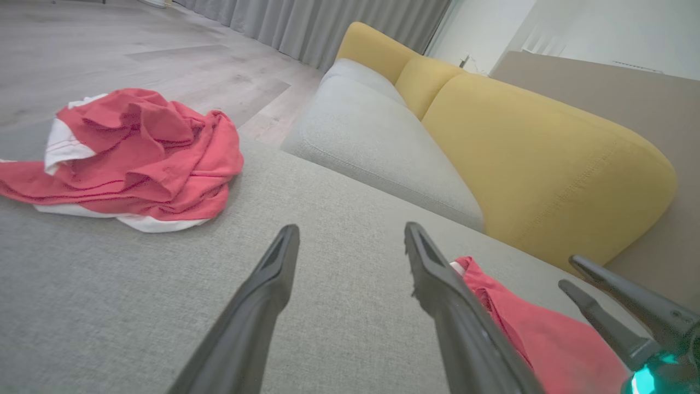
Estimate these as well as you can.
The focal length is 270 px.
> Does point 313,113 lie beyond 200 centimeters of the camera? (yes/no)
No.
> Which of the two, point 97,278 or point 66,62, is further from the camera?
Point 66,62.
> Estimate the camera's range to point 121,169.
About 20.7 centimeters.
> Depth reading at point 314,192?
About 34.9 centimeters.
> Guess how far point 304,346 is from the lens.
About 18.7 centimeters.
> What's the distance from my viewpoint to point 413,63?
About 228.1 centimeters.
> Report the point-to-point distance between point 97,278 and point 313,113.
About 67.2 centimeters.
